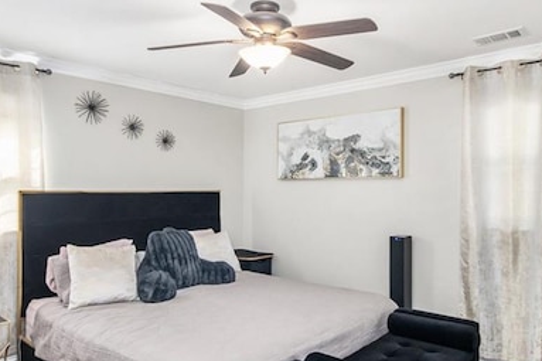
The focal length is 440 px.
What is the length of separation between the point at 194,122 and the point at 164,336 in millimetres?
2929

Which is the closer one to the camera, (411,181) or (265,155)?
(411,181)

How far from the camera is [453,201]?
12.7ft

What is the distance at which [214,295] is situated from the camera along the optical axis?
341 cm

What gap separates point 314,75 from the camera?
4259 mm

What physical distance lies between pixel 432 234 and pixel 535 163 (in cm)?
102

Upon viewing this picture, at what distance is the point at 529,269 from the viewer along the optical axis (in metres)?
3.39

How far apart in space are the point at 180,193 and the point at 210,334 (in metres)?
2.34

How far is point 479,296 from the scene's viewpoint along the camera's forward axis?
361cm

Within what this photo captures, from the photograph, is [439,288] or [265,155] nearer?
[439,288]

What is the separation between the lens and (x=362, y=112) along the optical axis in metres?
4.45

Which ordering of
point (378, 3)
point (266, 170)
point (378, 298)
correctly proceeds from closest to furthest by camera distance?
point (378, 3) < point (378, 298) < point (266, 170)

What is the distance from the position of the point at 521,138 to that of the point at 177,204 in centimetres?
321

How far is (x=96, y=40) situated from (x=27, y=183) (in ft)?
4.22

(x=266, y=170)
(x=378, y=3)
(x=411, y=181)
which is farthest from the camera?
(x=266, y=170)

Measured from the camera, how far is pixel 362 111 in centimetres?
445

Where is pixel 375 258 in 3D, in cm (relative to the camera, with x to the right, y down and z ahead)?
(104, 78, 431)

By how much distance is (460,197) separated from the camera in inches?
148

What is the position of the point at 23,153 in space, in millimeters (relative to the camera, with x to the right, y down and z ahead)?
(-1987, -210, 3504)

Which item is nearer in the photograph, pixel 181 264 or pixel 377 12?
pixel 377 12

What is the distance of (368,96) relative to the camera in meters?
4.42

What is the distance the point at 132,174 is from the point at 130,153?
0.21 meters

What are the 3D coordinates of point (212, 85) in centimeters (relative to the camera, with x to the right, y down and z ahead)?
(-61, -99, 465)
